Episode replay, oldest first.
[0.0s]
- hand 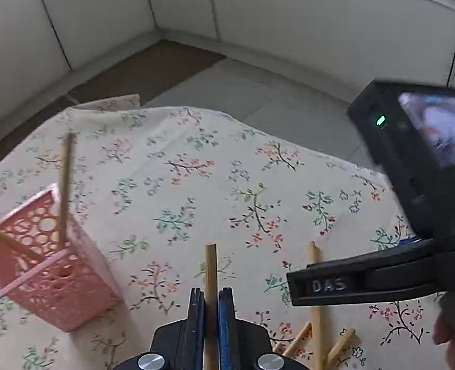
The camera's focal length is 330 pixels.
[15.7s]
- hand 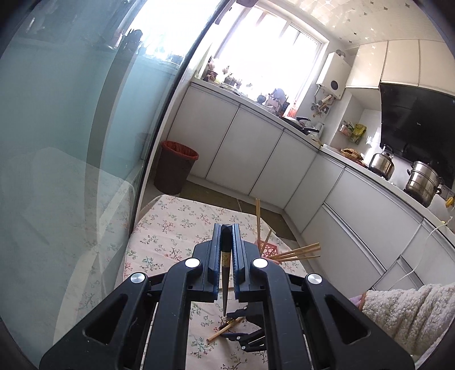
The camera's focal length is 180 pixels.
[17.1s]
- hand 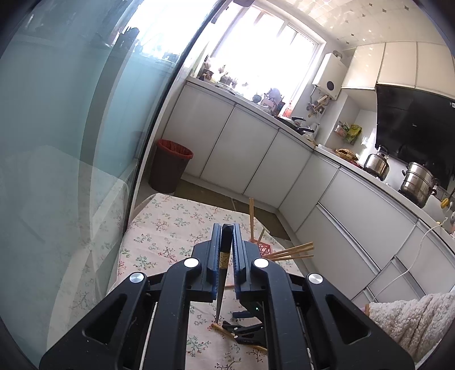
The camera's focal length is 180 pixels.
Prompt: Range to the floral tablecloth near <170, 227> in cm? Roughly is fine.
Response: 51 cm

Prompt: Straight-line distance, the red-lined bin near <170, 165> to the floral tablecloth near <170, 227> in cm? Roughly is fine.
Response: 61 cm

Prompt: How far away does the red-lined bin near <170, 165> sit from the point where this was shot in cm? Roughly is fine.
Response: 104 cm

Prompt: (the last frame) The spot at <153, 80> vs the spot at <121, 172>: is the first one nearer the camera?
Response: yes

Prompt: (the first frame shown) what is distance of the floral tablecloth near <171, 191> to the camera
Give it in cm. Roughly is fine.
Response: 36 cm

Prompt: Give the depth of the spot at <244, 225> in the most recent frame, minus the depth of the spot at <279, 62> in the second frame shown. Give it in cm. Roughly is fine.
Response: -92 cm

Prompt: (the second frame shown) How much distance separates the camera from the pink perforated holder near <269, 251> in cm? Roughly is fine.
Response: 48 cm

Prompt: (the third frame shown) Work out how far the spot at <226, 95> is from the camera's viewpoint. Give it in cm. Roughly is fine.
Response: 114 cm

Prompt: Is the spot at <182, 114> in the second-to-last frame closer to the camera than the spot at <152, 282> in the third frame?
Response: no

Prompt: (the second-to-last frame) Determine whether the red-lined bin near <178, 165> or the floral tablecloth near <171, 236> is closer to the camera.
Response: the floral tablecloth

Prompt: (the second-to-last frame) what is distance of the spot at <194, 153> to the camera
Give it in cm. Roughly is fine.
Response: 120 cm

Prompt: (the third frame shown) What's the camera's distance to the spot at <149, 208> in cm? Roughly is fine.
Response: 53 cm

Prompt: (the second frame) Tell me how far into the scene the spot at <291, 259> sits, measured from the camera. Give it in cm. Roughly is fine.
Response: 40 cm

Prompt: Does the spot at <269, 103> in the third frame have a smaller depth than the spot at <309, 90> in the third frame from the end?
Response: no

